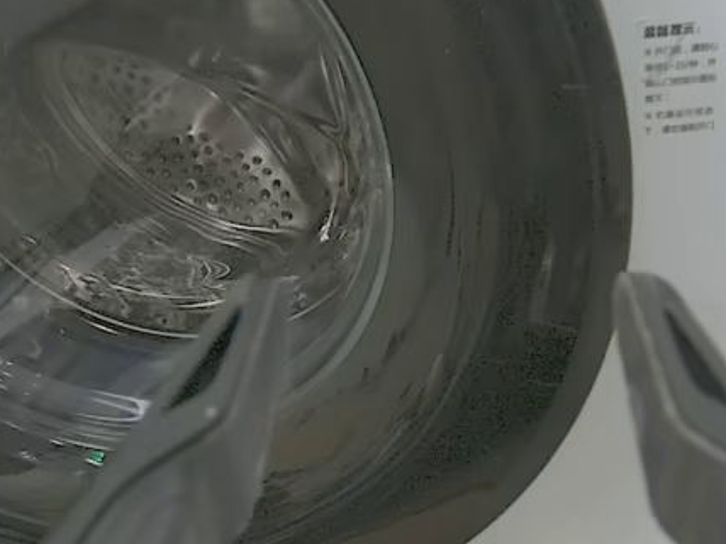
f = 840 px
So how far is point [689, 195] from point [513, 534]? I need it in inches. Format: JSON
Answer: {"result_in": 8.8}
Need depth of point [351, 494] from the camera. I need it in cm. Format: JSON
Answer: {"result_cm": 43.4}
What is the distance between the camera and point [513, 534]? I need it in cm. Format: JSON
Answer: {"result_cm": 47.3}
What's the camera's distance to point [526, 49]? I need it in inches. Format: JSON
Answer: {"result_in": 11.9}
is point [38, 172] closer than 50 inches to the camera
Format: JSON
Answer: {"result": true}
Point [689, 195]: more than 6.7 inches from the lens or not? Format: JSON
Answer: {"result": true}
